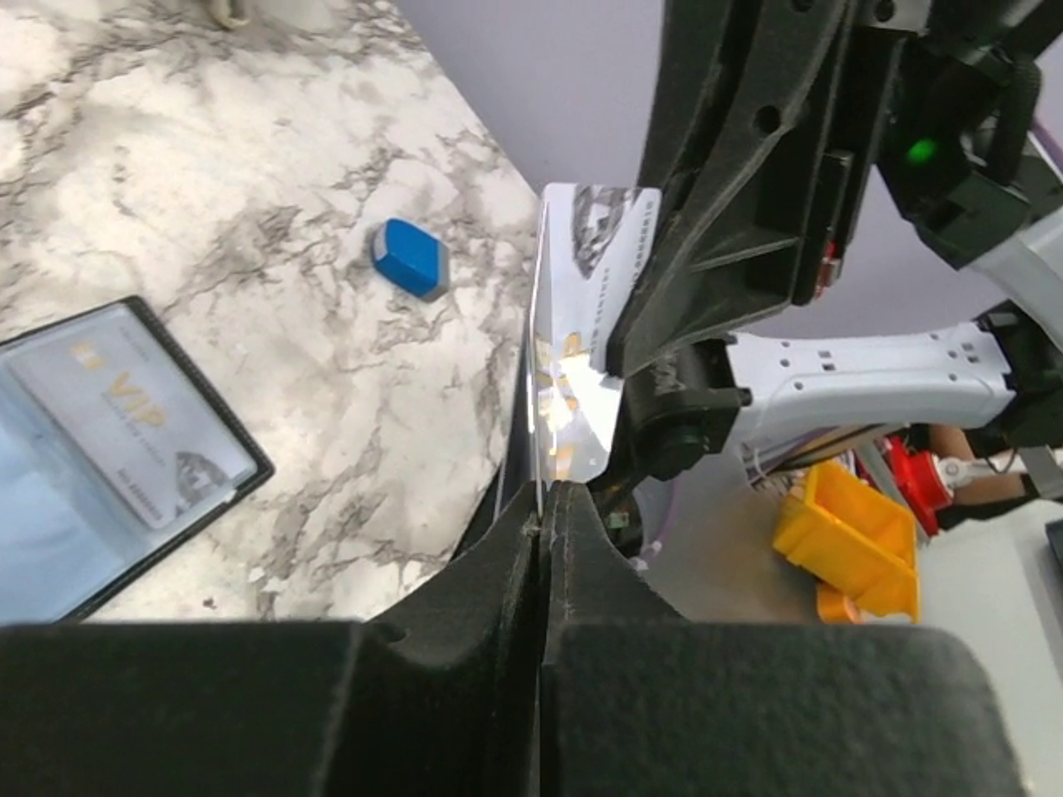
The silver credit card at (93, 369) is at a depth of 295mm.
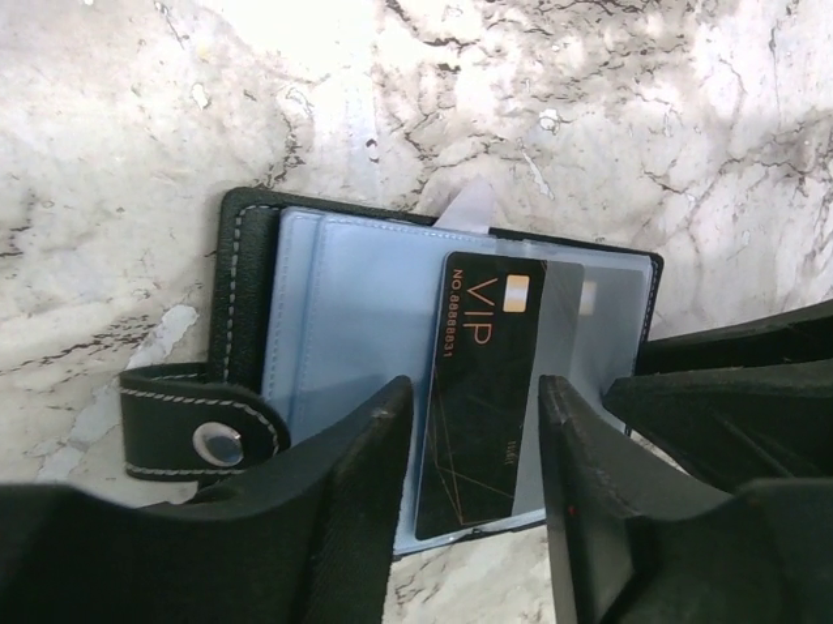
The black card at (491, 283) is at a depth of 163mm.
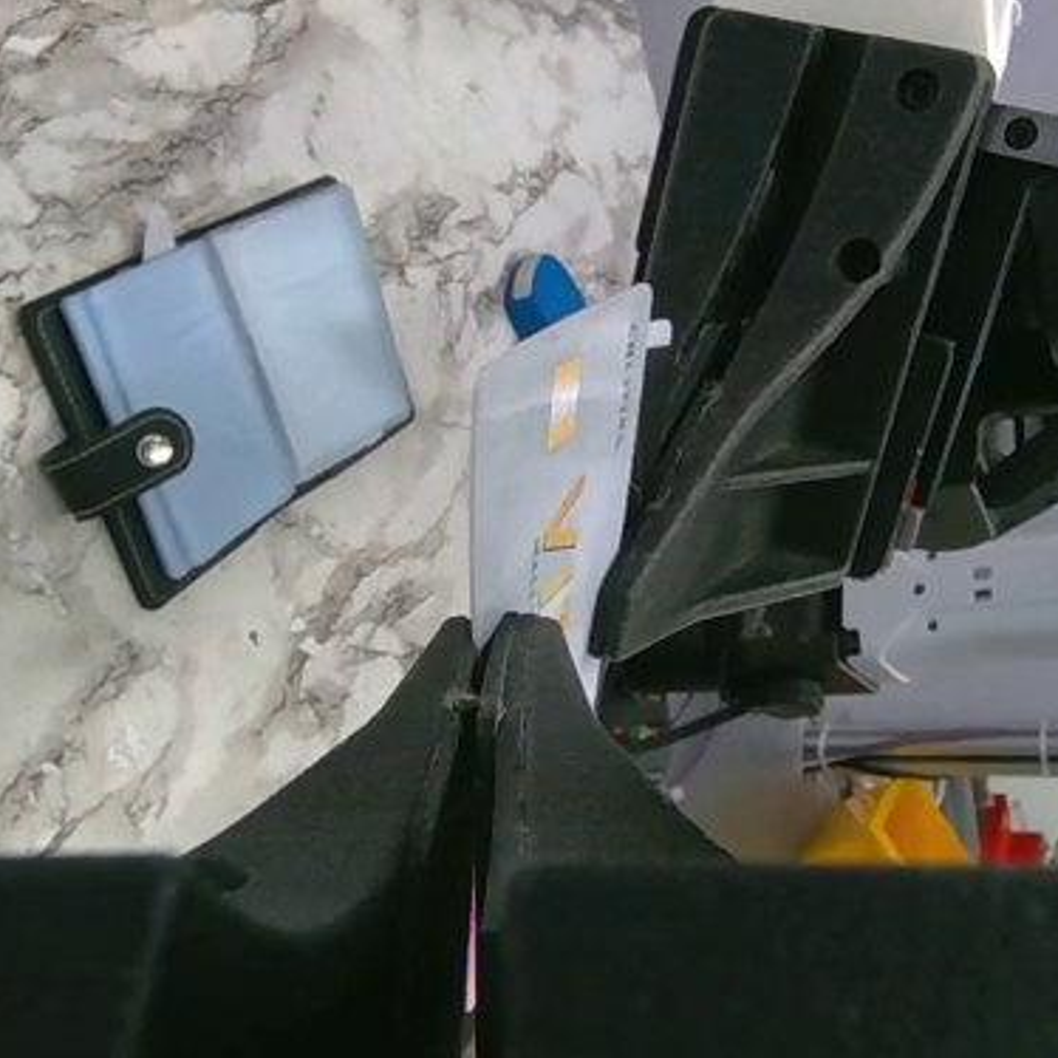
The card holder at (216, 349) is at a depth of 413mm.
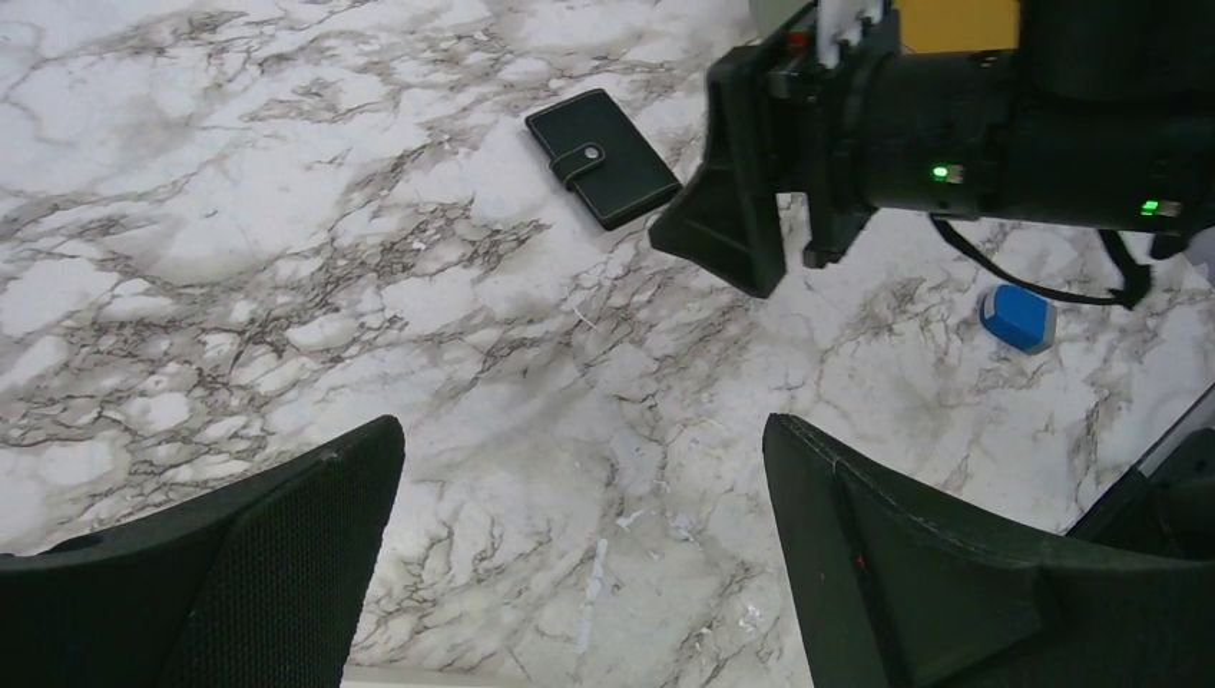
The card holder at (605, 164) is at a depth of 455mm.
